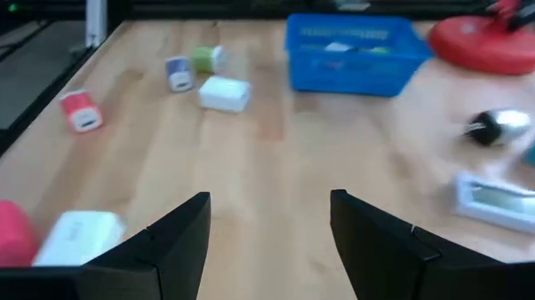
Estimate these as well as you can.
> Which sits nearest the claw tips: the pink charger at pixel 3,243 or the white charger at pixel 224,92?
The pink charger.
